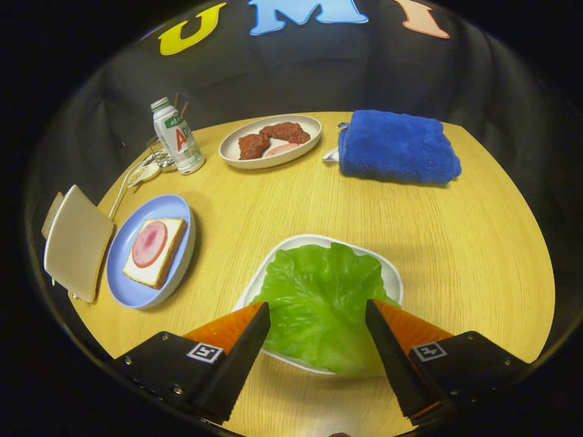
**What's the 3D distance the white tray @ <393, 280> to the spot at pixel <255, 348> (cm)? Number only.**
13.7

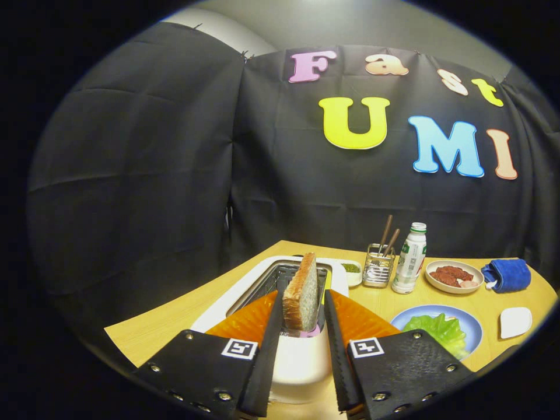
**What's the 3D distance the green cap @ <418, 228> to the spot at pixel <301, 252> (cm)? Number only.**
45.2

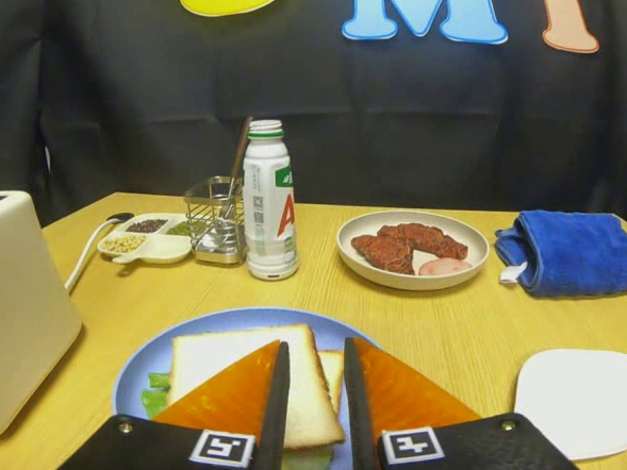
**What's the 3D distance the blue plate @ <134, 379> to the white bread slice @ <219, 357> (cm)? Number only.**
7.8

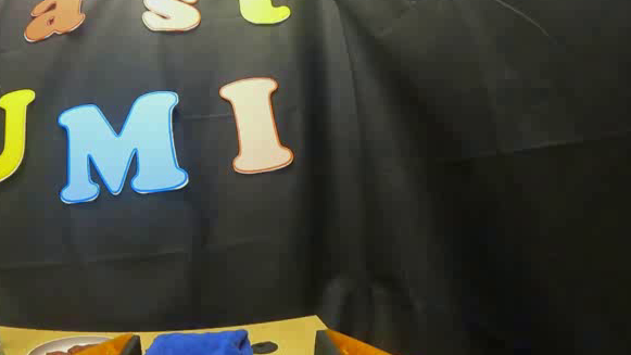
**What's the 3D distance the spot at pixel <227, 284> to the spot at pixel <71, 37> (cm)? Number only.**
98.2

